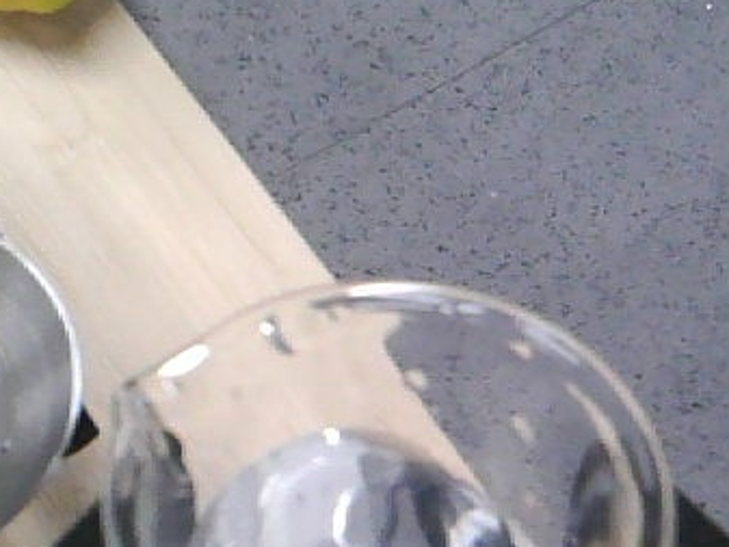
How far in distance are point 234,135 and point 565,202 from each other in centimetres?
14.1

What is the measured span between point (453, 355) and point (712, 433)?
1.087ft

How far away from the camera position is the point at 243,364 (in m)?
0.111

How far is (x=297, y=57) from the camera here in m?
0.404

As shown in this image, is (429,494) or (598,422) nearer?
(598,422)

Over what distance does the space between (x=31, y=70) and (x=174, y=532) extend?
26.0 cm

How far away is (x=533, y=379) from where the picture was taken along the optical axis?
4.36 inches

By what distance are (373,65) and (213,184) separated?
0.105 m

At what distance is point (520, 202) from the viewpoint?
16.58 inches

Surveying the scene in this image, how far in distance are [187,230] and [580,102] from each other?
0.204m

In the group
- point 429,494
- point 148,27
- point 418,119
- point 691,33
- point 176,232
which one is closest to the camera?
point 429,494

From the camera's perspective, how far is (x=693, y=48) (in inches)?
19.83

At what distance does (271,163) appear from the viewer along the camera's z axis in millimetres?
379

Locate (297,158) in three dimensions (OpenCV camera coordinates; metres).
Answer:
(-0.024, -0.042, 0.385)

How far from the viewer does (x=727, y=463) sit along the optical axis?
411mm

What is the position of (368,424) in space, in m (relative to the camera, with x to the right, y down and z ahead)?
(0.001, 0.017, 0.120)

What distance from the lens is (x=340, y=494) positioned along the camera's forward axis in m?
0.125

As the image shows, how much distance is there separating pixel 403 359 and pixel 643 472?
0.028 metres

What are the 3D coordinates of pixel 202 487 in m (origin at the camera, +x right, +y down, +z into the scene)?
(-0.017, 0.023, 0.116)

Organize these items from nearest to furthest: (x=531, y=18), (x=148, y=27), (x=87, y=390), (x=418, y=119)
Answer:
(x=87, y=390) < (x=148, y=27) < (x=418, y=119) < (x=531, y=18)

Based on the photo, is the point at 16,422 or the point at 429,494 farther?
the point at 16,422

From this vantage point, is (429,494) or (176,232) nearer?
(429,494)

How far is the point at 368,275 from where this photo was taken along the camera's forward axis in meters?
0.378
